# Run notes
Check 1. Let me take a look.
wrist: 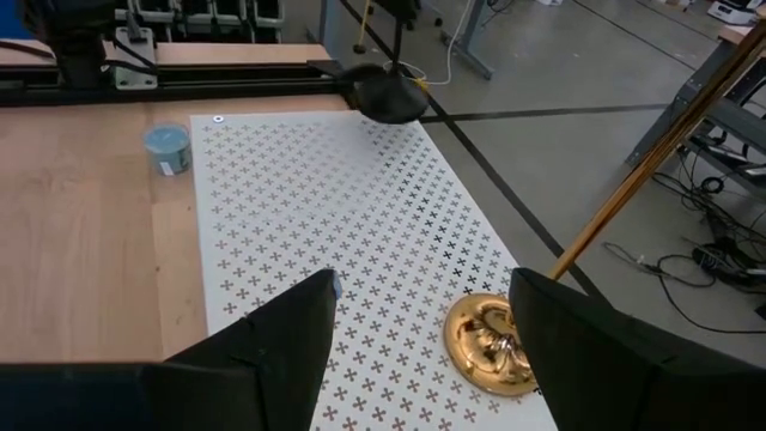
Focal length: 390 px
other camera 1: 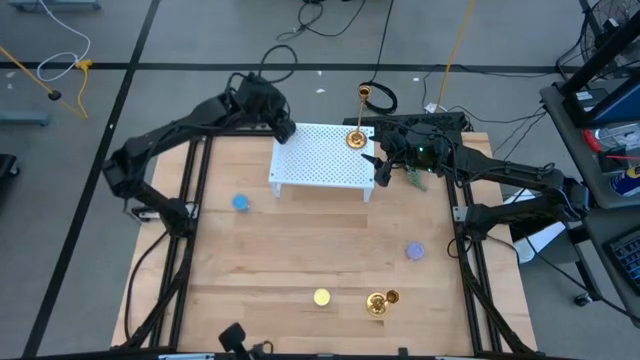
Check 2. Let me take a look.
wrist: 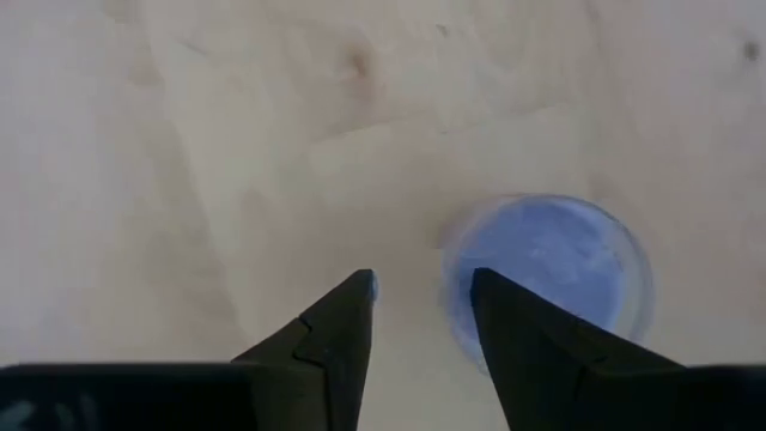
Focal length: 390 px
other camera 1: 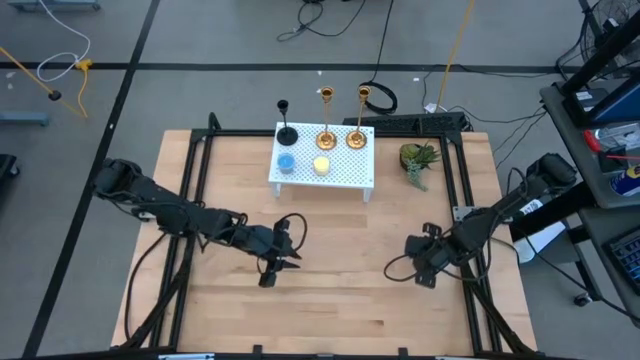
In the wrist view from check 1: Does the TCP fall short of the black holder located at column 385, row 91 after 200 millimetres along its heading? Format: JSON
{"estimate": true}
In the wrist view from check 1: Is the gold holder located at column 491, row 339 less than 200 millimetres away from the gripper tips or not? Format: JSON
{"estimate": true}
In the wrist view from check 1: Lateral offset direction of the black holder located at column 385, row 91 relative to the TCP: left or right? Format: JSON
{"estimate": "left"}
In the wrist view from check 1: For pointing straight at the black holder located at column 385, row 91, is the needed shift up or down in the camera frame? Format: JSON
{"estimate": "up"}
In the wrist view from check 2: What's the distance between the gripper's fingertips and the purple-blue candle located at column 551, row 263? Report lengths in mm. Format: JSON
{"estimate_mm": 60}
